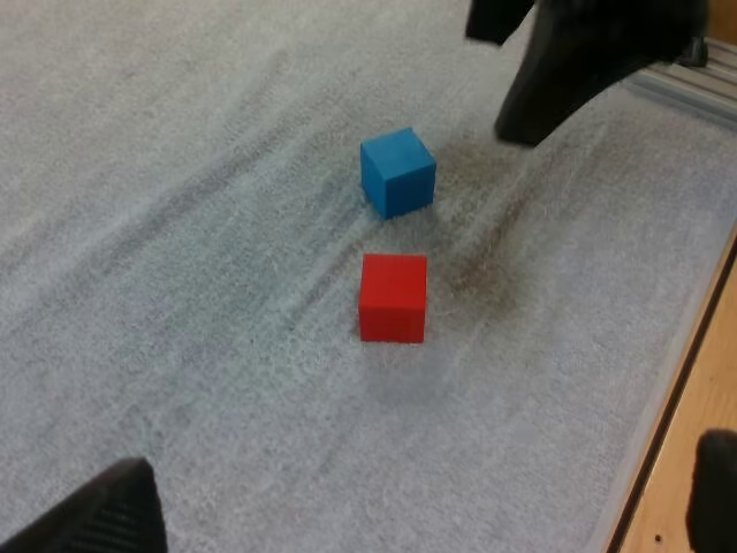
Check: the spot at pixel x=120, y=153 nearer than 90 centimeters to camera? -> yes
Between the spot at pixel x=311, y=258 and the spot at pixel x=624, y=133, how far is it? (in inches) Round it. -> 10 inches
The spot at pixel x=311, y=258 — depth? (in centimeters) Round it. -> 43 centimeters
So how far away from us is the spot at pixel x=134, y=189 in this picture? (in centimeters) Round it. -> 44 centimeters
